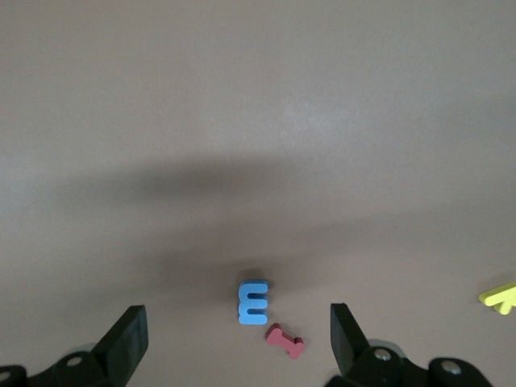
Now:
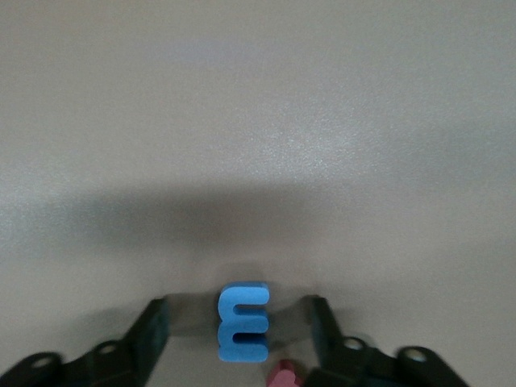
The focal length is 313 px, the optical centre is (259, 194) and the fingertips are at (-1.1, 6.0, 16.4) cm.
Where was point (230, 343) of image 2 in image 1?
[246, 314]
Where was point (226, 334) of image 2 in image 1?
[243, 309]
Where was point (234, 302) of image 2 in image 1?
[248, 291]
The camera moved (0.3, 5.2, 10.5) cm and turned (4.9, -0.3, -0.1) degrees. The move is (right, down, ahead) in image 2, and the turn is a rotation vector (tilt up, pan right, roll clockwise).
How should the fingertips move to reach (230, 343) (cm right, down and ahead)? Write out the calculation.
In image 1: (246, 314)
Lens distortion: small, but the shift is too small to rely on once the turn is undone
Estimated depth ~ 14.4 cm
Right of the camera = (x - centre x) * depth / focal length = (230 - 259) * 14.4 / 313 = -1.3 cm
Down from the camera = (y - centre y) * depth / focal length = (343 - 194) * 14.4 / 313 = 6.9 cm
From the fingertips = (right, down, depth) - fingertips = (-1.3, 6.9, 14.4) - (-1.1, 6.0, 16.4) = (-0.2, 0.9, -2.0) cm
Between the fingers? yes
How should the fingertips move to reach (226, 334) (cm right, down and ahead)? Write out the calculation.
In image 1: (243, 309)
Lens distortion: small
Without the rotation = (243, 309) rotated by (-4.9, 0.3, 0.1) degrees = (244, 340)
Shift in x = 244 - 226 = 18 px
Pixels from centre = 244 - 259 = -15 px
Depth = (focal length * move right - pixels from centre * move ahead) / shift = (313 * 0.3 - (-15) * 10.5) / 18 = (93.9 - (-157.5)) / 18 = 251.4 / 18 = 14.0 cm
Right of the camera = (x - centre x) * depth / focal length = (226 - 259) * 14.0 / 313 = -1.5 cm
Down from the camera = (y - centre y) * depth / focal length = (334 - 194) * 14.0 / 313 = 6.3 cm
From the fingertips = (right, down, depth) - fingertips = (-1.5, 6.3, 14.0) - (-1.1, 6.0, 16.4) = (-0.4, 0.3, -2.4) cm
Between the fingers? yes
